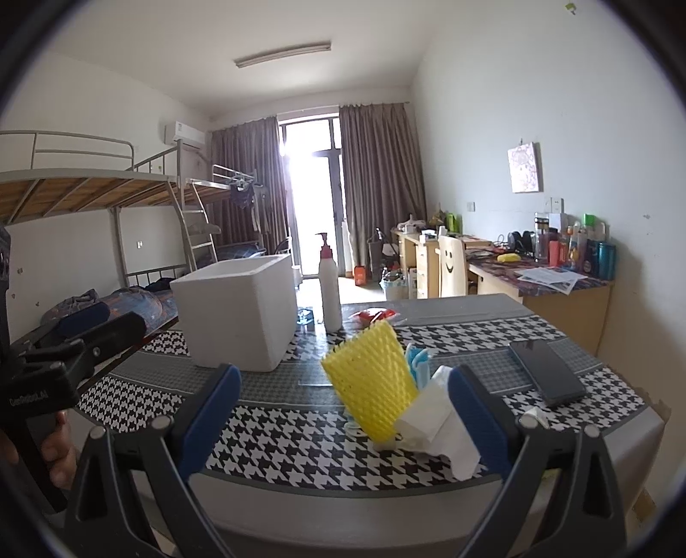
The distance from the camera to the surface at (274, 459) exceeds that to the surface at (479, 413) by 0.15 meters.
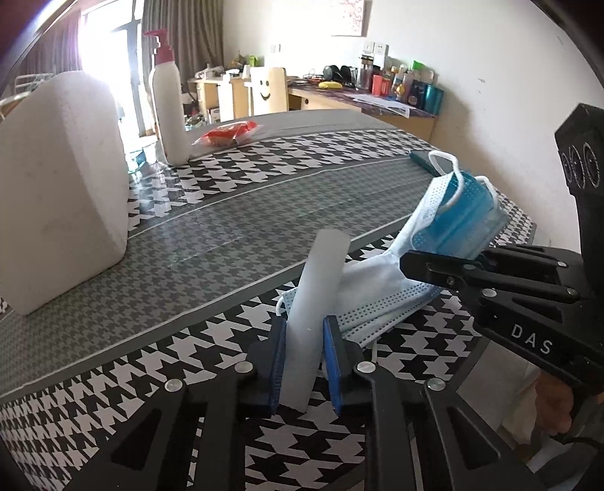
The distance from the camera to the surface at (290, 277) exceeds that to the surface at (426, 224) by 0.04 meters.
